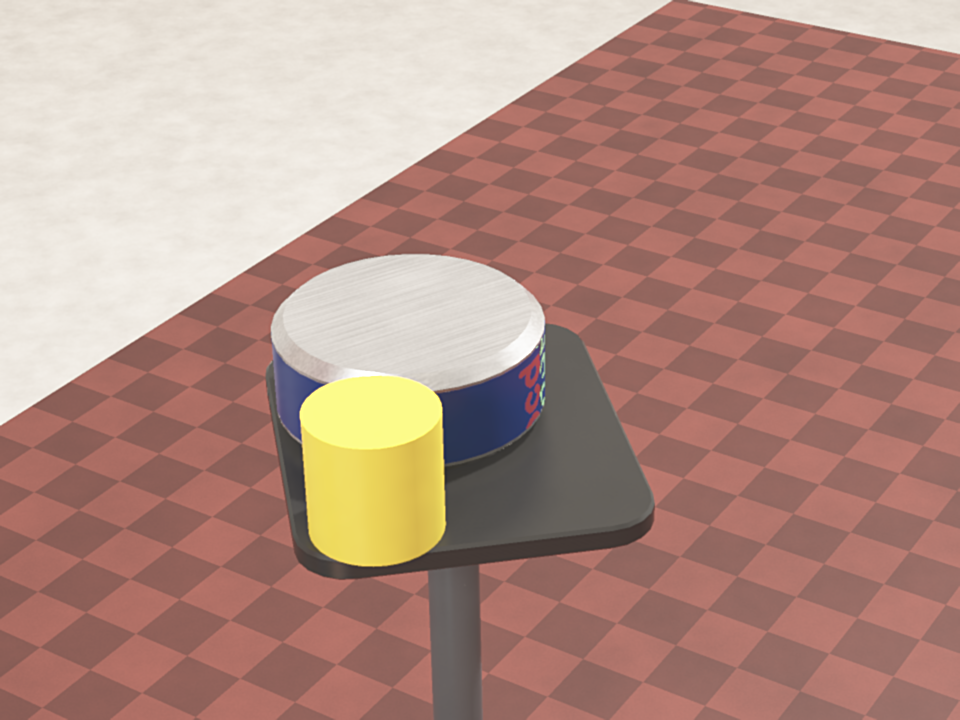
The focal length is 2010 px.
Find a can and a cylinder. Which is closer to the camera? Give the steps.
Can: pixel (419, 340), depth ≈ 60.8 cm
Cylinder: pixel (374, 469), depth ≈ 55.1 cm
Compare the depths: 55.1 < 60.8
Closer: cylinder
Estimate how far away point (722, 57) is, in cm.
145.8
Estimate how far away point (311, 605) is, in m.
0.90
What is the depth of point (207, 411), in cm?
104.6
